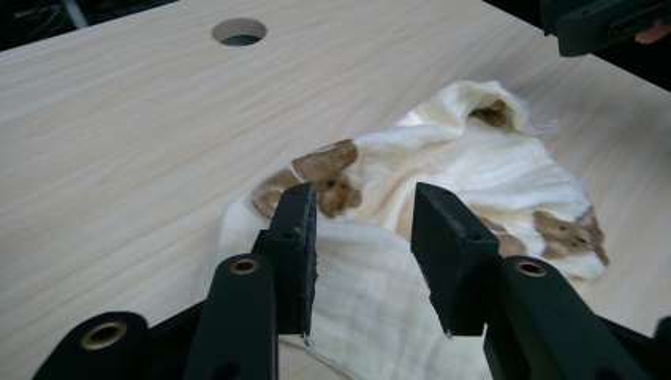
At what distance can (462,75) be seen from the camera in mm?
297

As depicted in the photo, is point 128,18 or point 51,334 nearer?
point 51,334

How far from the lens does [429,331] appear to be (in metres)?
0.170

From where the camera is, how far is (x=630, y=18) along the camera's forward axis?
17.0 centimetres

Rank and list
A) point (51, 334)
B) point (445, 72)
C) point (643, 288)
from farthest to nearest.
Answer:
point (445, 72)
point (643, 288)
point (51, 334)

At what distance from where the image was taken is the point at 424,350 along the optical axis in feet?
0.540

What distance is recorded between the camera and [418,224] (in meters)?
0.104

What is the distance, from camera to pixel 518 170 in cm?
23.6

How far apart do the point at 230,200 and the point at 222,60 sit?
144 millimetres

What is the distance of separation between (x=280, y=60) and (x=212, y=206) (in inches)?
5.99

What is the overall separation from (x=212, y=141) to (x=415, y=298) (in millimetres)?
164

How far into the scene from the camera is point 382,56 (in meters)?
0.306

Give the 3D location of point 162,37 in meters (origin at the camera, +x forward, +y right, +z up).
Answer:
(0.305, -0.155, 0.137)

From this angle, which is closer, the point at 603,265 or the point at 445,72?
the point at 603,265

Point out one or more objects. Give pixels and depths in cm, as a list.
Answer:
- cloth (477,159): 24.0 cm

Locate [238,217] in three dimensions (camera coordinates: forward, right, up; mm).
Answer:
(190, -54, -15)

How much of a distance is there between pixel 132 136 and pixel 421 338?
220mm

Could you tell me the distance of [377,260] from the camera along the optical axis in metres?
0.190
